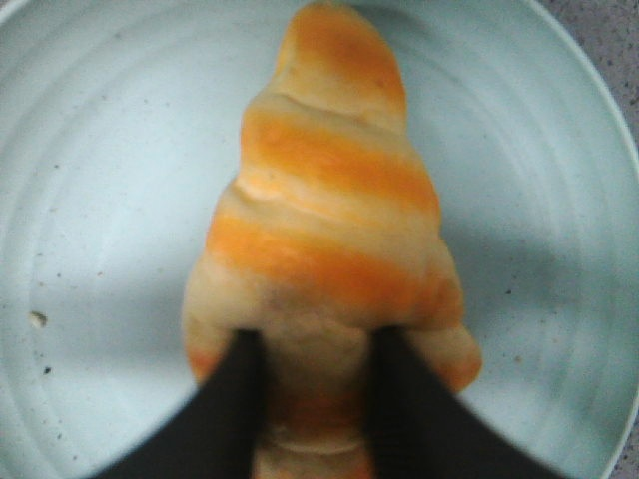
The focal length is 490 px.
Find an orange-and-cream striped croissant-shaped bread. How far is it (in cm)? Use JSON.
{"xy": [326, 251], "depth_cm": 10.1}
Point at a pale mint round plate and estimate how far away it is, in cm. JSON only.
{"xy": [125, 95], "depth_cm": 12.9}
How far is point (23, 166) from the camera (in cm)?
12.4
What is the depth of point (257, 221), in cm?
10.3
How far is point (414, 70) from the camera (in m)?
0.144
